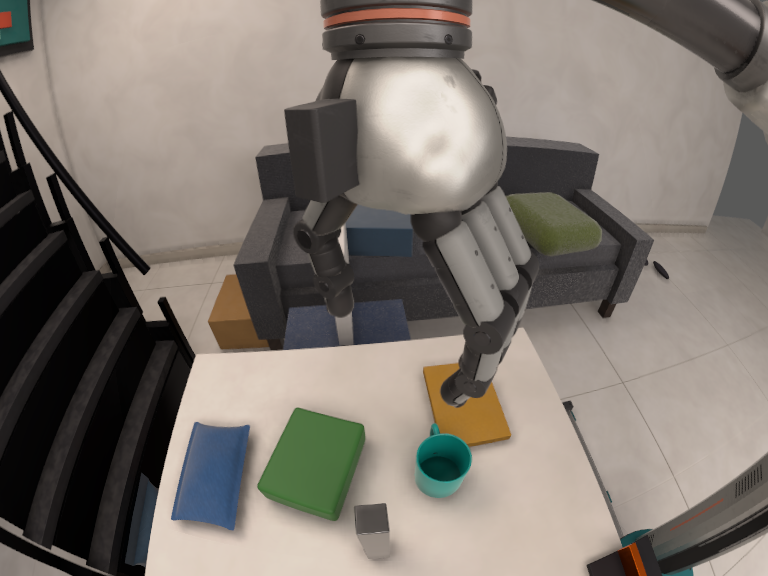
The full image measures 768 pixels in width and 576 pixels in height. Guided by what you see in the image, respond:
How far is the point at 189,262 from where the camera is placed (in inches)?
98.68

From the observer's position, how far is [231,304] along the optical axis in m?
1.75

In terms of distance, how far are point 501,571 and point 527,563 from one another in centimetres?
4.7

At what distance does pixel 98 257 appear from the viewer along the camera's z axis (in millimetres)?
2327

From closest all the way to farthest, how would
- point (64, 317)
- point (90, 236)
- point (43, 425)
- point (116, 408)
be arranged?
point (43, 425), point (64, 317), point (116, 408), point (90, 236)

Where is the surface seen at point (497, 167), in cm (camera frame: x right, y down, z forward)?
(4.3, -4.5, 12.0)

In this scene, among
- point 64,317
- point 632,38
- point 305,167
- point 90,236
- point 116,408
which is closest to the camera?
point 305,167

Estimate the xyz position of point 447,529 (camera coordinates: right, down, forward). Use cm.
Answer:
(10.6, 40.2, 47.5)

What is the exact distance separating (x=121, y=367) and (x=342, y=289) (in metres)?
1.50

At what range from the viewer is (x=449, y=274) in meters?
0.13

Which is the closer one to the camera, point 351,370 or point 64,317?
point 351,370

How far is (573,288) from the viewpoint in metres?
1.69

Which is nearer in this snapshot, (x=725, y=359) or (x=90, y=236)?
(x=725, y=359)

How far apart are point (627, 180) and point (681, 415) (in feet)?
7.09

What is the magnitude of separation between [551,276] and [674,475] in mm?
1202

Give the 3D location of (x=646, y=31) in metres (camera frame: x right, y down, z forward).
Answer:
(2.105, -2.057, 1.662)

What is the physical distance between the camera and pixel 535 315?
1.96m

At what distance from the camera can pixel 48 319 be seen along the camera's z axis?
37.08 inches

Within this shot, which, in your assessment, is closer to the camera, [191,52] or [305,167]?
[305,167]

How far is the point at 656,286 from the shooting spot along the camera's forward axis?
2146 millimetres

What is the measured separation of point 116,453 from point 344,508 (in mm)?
1159

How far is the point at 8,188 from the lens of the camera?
32.51 inches

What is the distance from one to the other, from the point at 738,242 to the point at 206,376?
5.54 m
